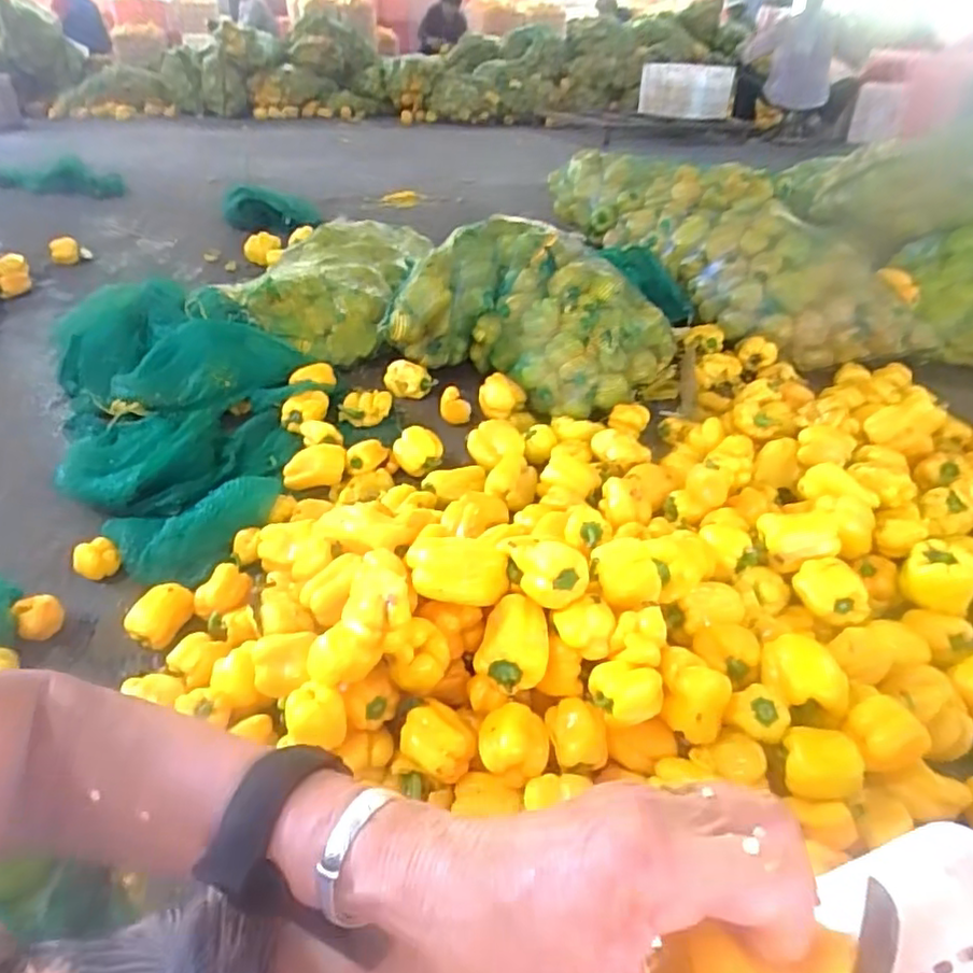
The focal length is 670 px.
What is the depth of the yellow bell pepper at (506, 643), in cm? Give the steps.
Edge pixels: (510, 593), (510, 693)
True size ≈ 12.1 cm
Apparent size = 693 - 593 = 100 px
Depth = focal length * true size / apparent size = 670 * 12.1 / 100 = 81.1 cm
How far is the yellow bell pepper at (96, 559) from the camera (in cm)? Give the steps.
Edge pixels: (71, 560), (121, 560)
True size ≈ 7.9 cm
Apparent size = 121 - 71 = 50 px
Depth = focal length * true size / apparent size = 670 * 7.9 / 50 = 105.9 cm
